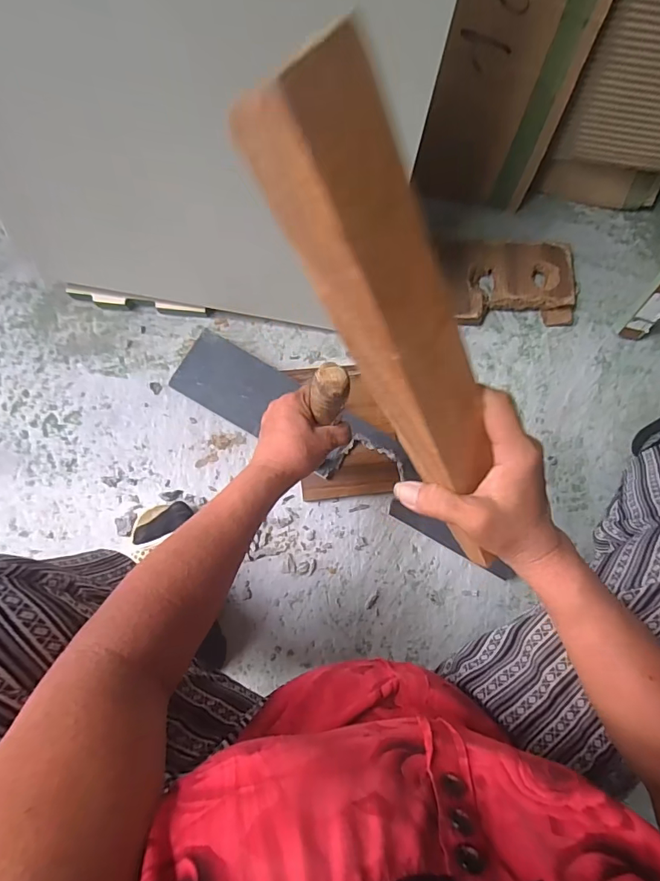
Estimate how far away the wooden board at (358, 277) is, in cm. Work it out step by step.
Edge pixels: (320, 36), (470, 495)
Actual span: about 27.2 cm
Span in pixels = sqrt((470 - 320)^2 + (495 - 36)^2) = 483 px
Focal length: about 460 px
Distance = focal length * actual span / span in pixels = 460 * 27.2 / 483 = 25.9 cm
